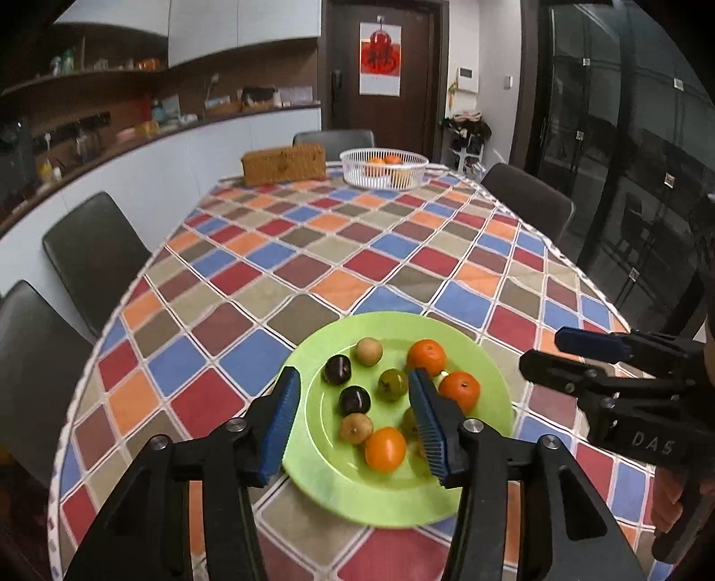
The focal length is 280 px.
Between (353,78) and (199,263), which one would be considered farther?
(353,78)

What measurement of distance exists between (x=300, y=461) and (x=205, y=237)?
497 millimetres

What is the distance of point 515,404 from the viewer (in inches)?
9.27

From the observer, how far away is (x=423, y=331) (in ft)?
0.96

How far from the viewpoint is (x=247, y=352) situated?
0.29 metres

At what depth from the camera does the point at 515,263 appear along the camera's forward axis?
43.6cm

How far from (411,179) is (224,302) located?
0.60m

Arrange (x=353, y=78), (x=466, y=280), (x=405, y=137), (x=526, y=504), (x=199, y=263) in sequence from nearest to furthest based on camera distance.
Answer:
1. (x=526, y=504)
2. (x=466, y=280)
3. (x=199, y=263)
4. (x=353, y=78)
5. (x=405, y=137)

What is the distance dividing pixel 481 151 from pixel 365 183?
63.71 inches

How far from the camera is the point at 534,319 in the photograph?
327 millimetres

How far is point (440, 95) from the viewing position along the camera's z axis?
5.312 feet

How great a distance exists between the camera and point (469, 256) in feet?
1.46

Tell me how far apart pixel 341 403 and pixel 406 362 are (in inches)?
3.03

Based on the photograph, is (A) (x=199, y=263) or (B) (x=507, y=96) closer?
(A) (x=199, y=263)

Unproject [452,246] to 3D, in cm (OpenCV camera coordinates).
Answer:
(17.8, -10.3, 46.7)

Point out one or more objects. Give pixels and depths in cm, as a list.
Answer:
- brown wicker box (283, 164): 72.0 cm
- white basket (384, 168): 62.9 cm
- checked cloth (357, 250): 44.7 cm
- green plate (491, 371): 24.6 cm

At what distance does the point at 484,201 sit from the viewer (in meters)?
0.68

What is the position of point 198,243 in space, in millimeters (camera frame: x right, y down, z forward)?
(-317, -123, 487)
